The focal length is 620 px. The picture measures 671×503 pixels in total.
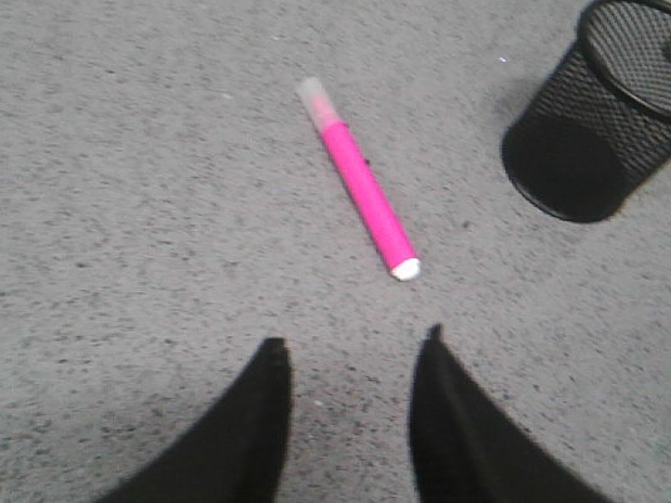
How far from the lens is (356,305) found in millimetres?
305

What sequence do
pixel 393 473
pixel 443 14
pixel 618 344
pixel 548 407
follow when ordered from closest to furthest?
pixel 393 473 → pixel 548 407 → pixel 618 344 → pixel 443 14

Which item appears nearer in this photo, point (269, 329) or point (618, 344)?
point (269, 329)

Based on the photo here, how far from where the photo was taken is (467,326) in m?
0.314

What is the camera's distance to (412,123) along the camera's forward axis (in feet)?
1.212

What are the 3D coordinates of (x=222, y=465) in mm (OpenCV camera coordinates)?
(-13, 25, 75)

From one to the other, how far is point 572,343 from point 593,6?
170 millimetres

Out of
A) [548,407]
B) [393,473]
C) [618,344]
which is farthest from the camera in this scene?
[618,344]

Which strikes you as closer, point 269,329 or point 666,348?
point 269,329

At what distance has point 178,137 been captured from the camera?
0.329m

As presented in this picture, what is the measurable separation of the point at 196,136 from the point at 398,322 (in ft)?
0.478

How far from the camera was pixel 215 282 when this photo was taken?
295 millimetres

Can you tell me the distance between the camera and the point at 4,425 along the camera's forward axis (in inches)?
9.84

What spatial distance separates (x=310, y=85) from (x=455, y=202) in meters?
0.109

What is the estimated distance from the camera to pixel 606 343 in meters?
0.326

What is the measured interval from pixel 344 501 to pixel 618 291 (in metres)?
0.190

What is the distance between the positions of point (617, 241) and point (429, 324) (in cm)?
13.4

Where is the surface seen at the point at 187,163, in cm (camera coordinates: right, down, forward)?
(-7.7, -4.6, 32.3)

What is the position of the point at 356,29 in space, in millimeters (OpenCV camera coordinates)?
(14, -146, 398)

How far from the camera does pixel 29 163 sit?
305mm

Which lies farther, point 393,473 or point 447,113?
point 447,113

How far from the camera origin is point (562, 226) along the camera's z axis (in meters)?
0.355

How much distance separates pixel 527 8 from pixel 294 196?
0.839 ft
